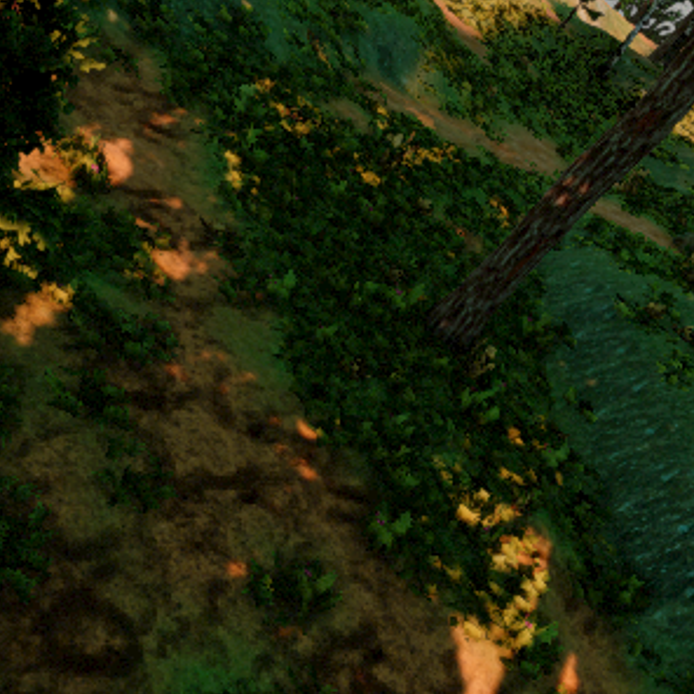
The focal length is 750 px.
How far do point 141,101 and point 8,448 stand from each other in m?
7.88

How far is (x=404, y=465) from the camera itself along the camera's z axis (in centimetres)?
928

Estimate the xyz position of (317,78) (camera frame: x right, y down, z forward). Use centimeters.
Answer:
(-69, -517, 1639)

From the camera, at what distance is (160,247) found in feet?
32.7

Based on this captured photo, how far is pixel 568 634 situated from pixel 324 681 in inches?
164

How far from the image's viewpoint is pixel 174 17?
1484cm

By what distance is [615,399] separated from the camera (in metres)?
13.2

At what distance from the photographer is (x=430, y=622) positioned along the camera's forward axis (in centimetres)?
826

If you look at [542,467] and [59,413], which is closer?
[59,413]

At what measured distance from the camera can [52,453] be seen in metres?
6.49

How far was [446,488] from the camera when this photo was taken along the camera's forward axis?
9831 millimetres

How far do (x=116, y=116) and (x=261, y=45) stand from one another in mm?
5291

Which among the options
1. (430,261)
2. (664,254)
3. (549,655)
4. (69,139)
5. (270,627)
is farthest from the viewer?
(664,254)

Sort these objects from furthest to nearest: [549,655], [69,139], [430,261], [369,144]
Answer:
[369,144]
[430,261]
[69,139]
[549,655]

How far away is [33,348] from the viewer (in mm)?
7310

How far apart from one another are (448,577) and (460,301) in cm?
485

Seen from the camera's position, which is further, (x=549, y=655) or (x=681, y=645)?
(x=681, y=645)

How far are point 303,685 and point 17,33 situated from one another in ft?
18.7

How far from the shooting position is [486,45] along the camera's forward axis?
26.7 m

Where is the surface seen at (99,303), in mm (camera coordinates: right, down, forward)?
(-2780, -438, 8408)

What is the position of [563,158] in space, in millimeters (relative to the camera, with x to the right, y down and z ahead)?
(6142, -5155, 23891)

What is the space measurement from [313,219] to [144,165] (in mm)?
2848

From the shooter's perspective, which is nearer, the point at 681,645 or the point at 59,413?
the point at 59,413
